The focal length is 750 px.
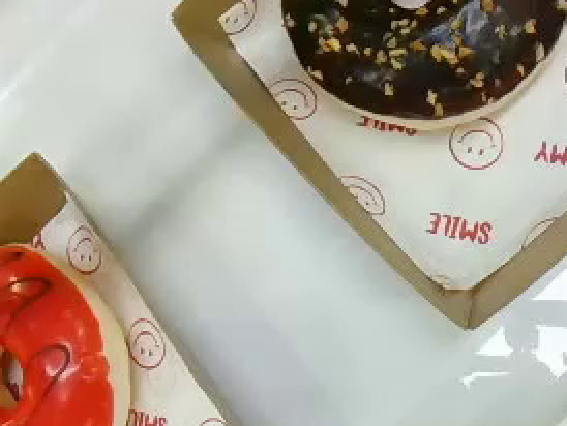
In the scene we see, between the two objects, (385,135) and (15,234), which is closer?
(385,135)

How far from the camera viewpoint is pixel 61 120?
280 mm

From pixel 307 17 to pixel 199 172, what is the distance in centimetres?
6.8

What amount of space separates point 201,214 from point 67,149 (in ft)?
0.202

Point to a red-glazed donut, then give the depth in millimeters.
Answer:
(13, 373), 266 millimeters

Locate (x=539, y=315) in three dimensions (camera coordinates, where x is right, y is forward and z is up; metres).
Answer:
(0.079, 0.223, -0.032)

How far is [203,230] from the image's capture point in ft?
0.846

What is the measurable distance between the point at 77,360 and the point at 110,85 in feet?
0.335

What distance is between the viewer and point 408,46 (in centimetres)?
21.5

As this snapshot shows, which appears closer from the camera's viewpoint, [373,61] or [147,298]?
[373,61]

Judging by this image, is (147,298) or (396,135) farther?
(147,298)

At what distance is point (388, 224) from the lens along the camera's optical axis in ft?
0.758

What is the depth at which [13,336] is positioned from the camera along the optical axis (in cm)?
25.3

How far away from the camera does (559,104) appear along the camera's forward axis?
0.225 meters

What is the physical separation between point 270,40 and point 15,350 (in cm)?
14.1

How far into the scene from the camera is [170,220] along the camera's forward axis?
0.262 m

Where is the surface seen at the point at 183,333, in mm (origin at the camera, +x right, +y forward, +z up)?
(-35, 256, -42)

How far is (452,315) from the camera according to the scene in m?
0.210
